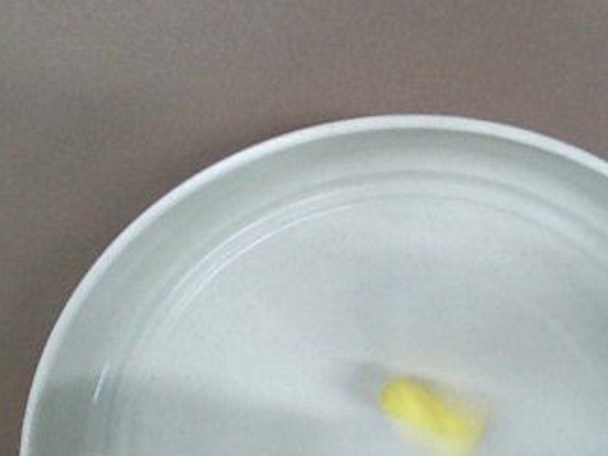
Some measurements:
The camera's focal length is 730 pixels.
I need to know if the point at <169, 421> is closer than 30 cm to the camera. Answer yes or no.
yes
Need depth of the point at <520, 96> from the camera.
18.5 cm
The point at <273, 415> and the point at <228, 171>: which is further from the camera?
the point at <273, 415>
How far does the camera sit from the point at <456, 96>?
18.7 cm
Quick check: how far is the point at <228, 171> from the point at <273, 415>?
7.1 cm
